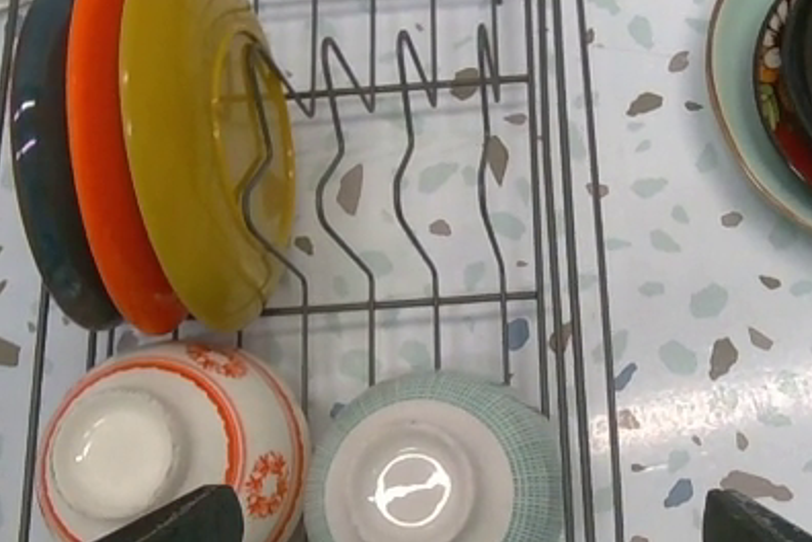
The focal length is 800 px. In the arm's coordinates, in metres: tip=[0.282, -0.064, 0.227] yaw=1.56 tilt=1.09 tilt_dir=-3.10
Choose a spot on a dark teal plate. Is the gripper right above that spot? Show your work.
Dark teal plate: pixel (39, 161)
Where the gripper would land: (519, 536)
Gap right in the image ≈ -0.157 m
Gap up in the image ≈ 0.121 m
Image right, in the arm's axes = (cos(yaw), sin(yaw)) = (cos(1.56), sin(1.56)) = (0.011, 1.000)
Image up, in the arm's axes = (-sin(yaw), cos(yaw)) = (-1.000, 0.011)
Move = gap right × image right + gap up × image up = -0.157 × (0.011, 1.000) + 0.121 × (-1.000, 0.011) = (-0.123, -0.156) m
Target = tip + move = (0.282, -0.064) + (-0.123, -0.156) = (0.159, -0.220) m
Length of the move = √((-0.123)² + (-0.156)²) = 0.199 m
Lined up (within 0.02 m)? 0.199 ≥ 0.02, so no
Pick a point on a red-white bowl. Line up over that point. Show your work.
Red-white bowl: pixel (152, 458)
Where the gripper would land: (519, 536)
Gap right in the image ≈ -0.130 m
Gap up in the image ≈ 0.027 m
Image right, in the arm's axes = (cos(yaw), sin(yaw)) = (cos(1.56), sin(1.56)) = (0.011, 1.000)
Image up, in the arm's axes = (-sin(yaw), cos(yaw)) = (-1.000, 0.011)
Move = gap right × image right + gap up × image up = -0.130 × (0.011, 1.000) + 0.027 × (-1.000, 0.011) = (-0.028, -0.130) m
Target = tip + move = (0.282, -0.064) + (-0.028, -0.130) = (0.254, -0.194) m
Length of the move = √((-0.028)² + (-0.130)²) = 0.133 m
Lined up to begin with (within 0.02 m)? 0.133 ≥ 0.02, so no
